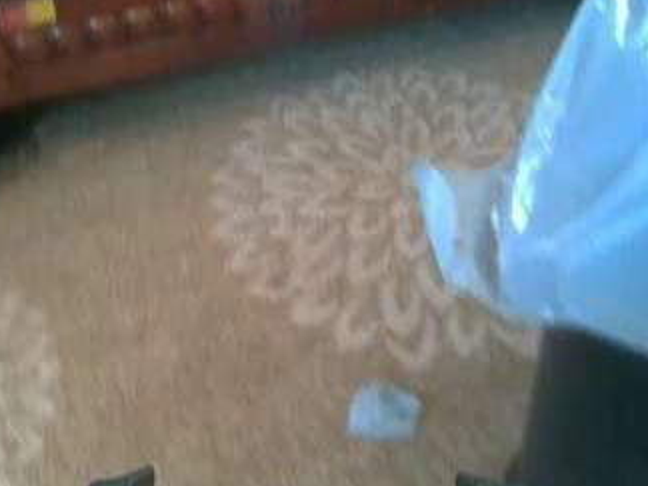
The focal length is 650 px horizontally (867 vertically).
Compare the point at (393, 15) with the point at (295, 311): which one is closer to the camera?
The point at (295, 311).
What is the distance between the camera and the point at (503, 87)? No need to be exact.
34 in.
Is the point at (639, 169) more in the foreground than the point at (33, 475)?
Yes.
Along the optical axis, what's the offset from the point at (337, 287) to the point at (509, 3)? No need to be exact.
17 in.
How much distance lies between the point at (639, 169) and the point at (295, 311), point to point? No need to be exact.
15 in.
How far is the point at (337, 287) located from the point at (393, 15)? No need to be exact.
13 in.
